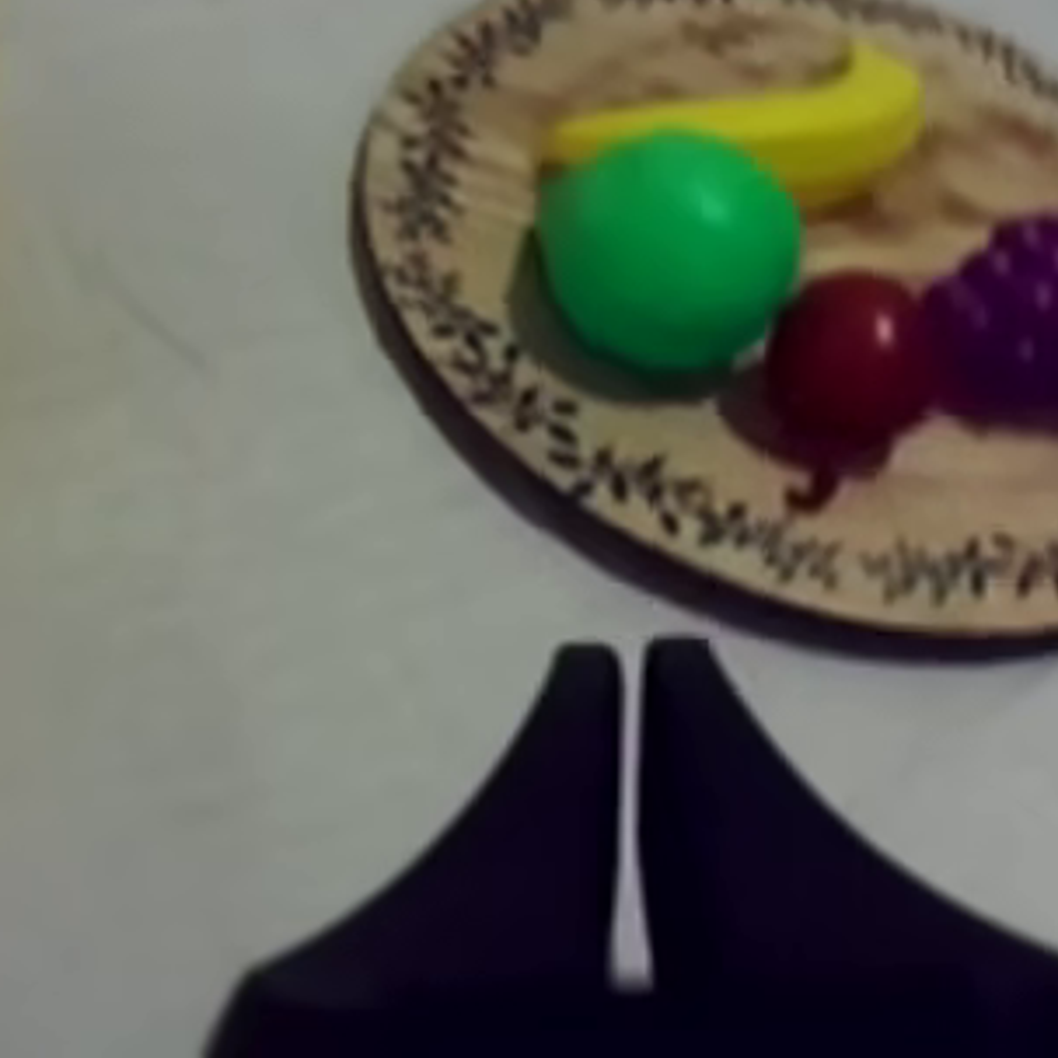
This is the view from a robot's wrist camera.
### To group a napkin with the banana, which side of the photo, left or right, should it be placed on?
Right

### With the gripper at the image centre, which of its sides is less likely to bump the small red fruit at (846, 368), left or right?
Left

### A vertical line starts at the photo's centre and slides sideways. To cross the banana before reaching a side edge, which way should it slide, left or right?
Right

